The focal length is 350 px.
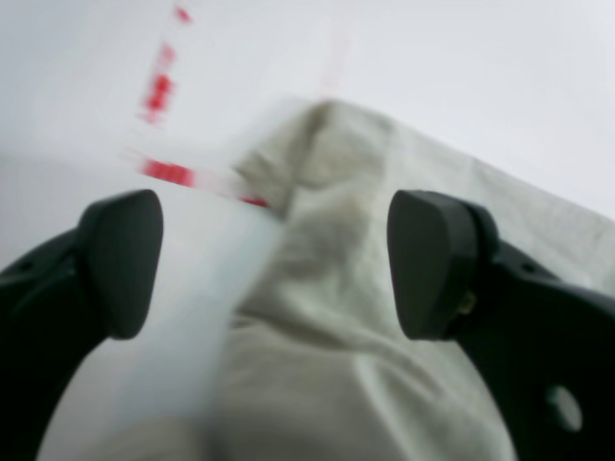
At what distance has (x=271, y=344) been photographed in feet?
0.458

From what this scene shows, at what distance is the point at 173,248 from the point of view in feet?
0.483

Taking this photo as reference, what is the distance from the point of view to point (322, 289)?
0.146 m

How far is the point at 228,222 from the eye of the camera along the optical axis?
0.152 m

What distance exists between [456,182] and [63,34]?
0.673 feet

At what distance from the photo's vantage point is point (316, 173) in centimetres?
15.7

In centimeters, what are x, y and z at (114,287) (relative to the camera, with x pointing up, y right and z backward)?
(-1.3, -4.5, -7.8)

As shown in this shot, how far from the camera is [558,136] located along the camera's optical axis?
179 millimetres

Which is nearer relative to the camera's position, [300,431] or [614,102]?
[300,431]

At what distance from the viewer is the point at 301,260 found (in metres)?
0.147

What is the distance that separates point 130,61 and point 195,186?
7.3cm

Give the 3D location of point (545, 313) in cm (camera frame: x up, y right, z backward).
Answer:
(-1.5, 4.2, -6.4)

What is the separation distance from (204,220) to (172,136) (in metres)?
0.043

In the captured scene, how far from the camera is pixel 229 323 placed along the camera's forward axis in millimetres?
144

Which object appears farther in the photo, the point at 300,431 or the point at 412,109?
the point at 412,109

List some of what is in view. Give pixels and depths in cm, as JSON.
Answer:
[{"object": "table", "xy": [507, 77], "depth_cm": 18.4}, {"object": "t-shirt", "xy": [353, 308], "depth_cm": 14.7}]

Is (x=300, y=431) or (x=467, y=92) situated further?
(x=467, y=92)

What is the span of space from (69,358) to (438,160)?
0.161 metres
